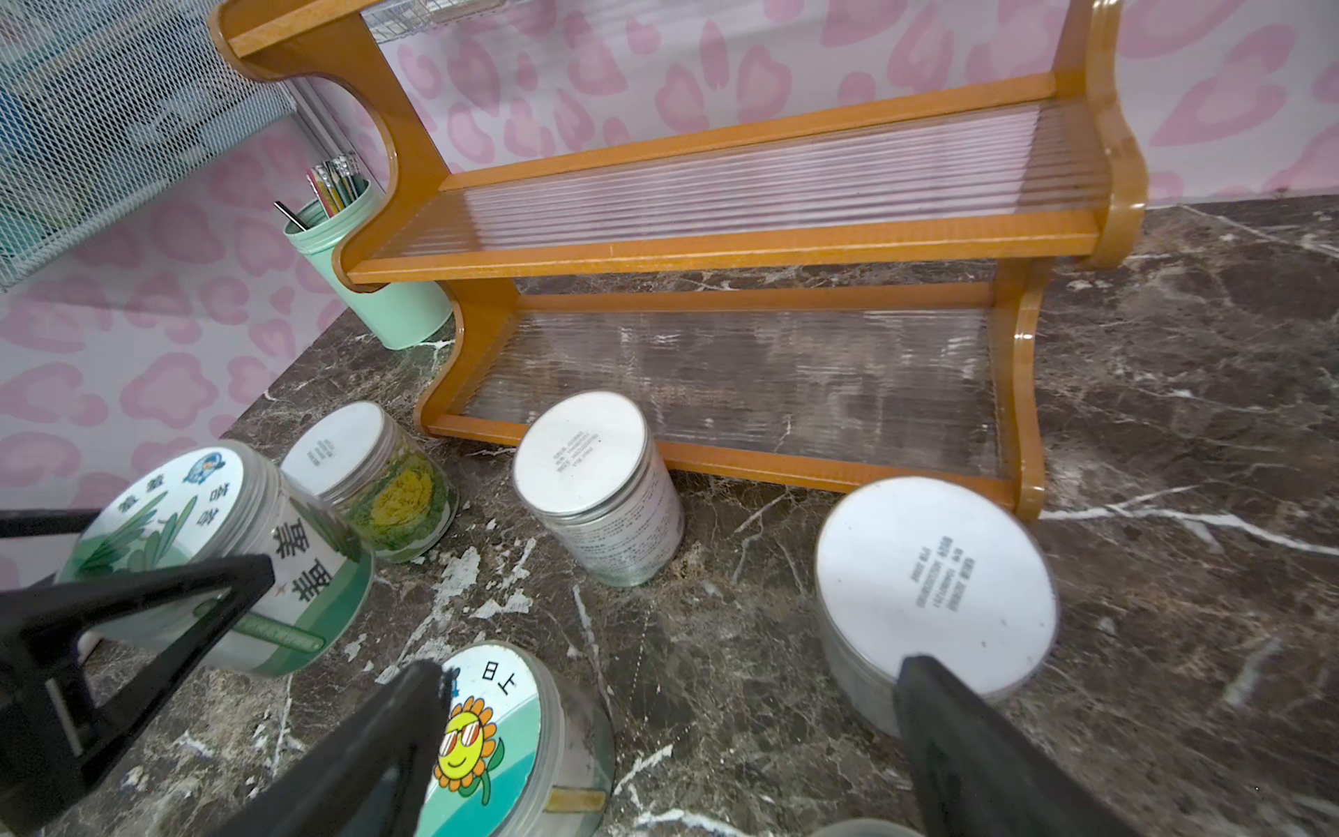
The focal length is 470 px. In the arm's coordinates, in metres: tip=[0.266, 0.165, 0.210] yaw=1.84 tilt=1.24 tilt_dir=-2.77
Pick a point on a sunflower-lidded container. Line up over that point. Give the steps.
Sunflower-lidded container: pixel (500, 723)
Where the gripper would land: (775, 813)
Gap right in the picture ≈ -0.110 m
Gap up in the picture ≈ 0.024 m
Picture right, in the arm's axes = (cos(yaw), sin(yaw)) = (cos(1.84), sin(1.84)) = (-0.266, 0.964)
Picture up, in the arm's axes = (-sin(yaw), cos(yaw)) = (-0.964, -0.266)
Move = gap right × picture right + gap up × picture up = -0.110 × (-0.266, 0.964) + 0.024 × (-0.964, -0.266) = (0.006, -0.112) m
New position = tip + move = (0.266, 0.165) + (0.006, -0.112) = (0.272, 0.053) m
Length of the move = √(0.006² + (-0.112)²) = 0.112 m
Lined up already (within 0.02 m)? 0.112 ≥ 0.02, so no
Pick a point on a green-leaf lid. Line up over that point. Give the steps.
Green-leaf lid: pixel (210, 552)
Where the gripper would land: (775, 813)
Gap right in the picture ≈ -0.197 m
Gap up in the picture ≈ 0.065 m
Picture right, in the arm's axes = (cos(yaw), sin(yaw)) = (cos(1.84), sin(1.84)) = (-0.266, 0.964)
Picture up, in the arm's axes = (-sin(yaw), cos(yaw)) = (-0.964, -0.266)
Move = gap right × picture right + gap up × picture up = -0.197 × (-0.266, 0.964) + 0.065 × (-0.964, -0.266) = (-0.010, -0.207) m
New position = tip + move = (0.266, 0.165) + (-0.010, -0.207) = (0.256, -0.042) m
Length of the move = √((-0.010)² + (-0.207)²) = 0.207 m
Lined up already (within 0.02 m)? 0.207 ≥ 0.02, so no
